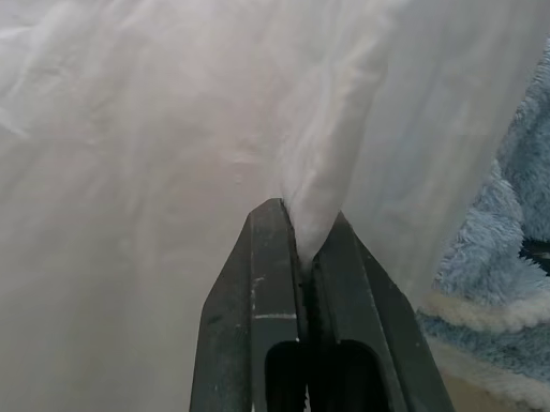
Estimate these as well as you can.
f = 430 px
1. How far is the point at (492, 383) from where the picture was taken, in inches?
The depth is 5.5 in.
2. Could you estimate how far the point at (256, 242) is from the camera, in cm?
The camera is 7.3 cm from the point at (256, 242).
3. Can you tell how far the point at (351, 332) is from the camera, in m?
Roughly 0.061 m from the viewpoint.
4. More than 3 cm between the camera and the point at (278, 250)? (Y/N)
Y
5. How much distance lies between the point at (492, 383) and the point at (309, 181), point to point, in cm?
About 10.6 cm, straight-line.
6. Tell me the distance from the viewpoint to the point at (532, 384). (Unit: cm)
I'd say 13.8 cm.
